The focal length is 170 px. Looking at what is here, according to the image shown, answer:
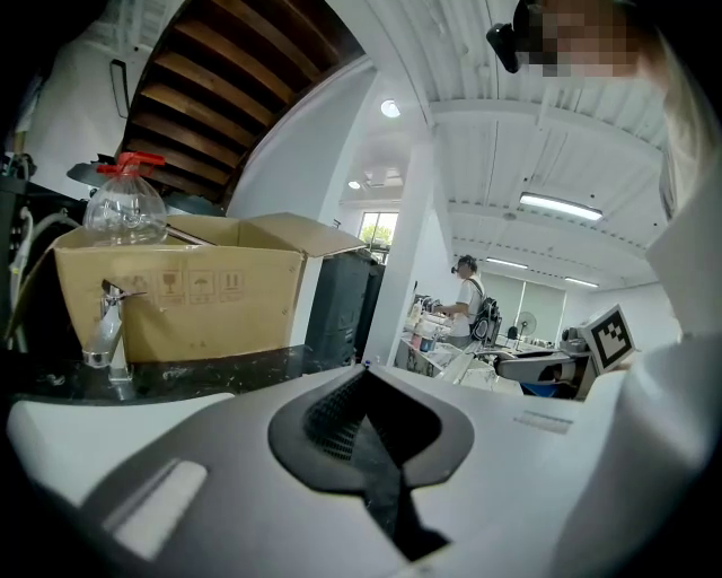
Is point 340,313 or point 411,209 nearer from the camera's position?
point 340,313

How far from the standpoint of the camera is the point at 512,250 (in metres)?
3.568

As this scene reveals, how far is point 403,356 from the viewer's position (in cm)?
100.7

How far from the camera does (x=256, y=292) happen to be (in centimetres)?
34.9

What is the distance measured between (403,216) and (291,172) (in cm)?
96.5

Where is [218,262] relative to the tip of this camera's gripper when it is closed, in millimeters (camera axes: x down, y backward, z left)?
(-100, -154, 280)

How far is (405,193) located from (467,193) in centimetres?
166.6

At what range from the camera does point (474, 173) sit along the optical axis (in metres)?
1.794

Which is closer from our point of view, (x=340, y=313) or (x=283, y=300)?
(x=283, y=300)

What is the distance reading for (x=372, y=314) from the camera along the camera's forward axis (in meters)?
1.665

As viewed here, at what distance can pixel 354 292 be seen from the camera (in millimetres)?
1210

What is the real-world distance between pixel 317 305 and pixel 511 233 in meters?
4.222

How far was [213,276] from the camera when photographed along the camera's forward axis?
0.265 m

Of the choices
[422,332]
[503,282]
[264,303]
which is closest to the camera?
[264,303]

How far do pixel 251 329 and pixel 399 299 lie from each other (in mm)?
1160

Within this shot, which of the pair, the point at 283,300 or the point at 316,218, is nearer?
the point at 283,300

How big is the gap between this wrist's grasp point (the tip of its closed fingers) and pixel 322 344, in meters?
0.999

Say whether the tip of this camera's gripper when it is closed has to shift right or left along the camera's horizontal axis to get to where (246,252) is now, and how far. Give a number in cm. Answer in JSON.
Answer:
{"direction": "left", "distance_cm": 24.1}

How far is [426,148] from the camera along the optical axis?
4.484 ft

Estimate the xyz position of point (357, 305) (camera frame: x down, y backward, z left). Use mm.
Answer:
(137, -1267, 40)

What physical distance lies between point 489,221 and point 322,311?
364.3 centimetres

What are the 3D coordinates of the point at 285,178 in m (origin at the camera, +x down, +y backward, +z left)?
(-0.714, -0.959, 0.504)

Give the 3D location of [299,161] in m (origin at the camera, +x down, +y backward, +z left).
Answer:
(-0.799, -0.909, 0.401)

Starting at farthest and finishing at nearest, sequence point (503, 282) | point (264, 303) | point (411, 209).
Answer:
point (503, 282) → point (411, 209) → point (264, 303)

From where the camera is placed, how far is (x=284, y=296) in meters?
0.413

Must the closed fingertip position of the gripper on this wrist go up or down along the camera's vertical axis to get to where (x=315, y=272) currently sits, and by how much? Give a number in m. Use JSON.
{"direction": "up", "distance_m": 0.122}

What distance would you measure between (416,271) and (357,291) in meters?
0.580
